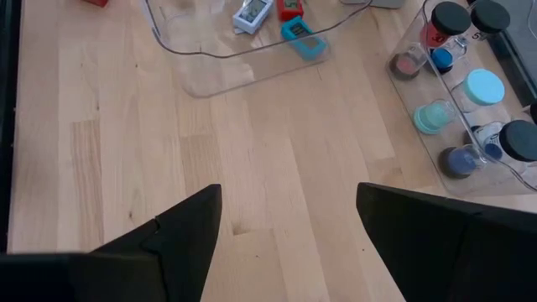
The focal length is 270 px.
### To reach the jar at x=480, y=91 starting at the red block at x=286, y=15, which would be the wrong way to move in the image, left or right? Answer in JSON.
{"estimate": "left"}

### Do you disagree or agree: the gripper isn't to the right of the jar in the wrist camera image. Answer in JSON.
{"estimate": "agree"}

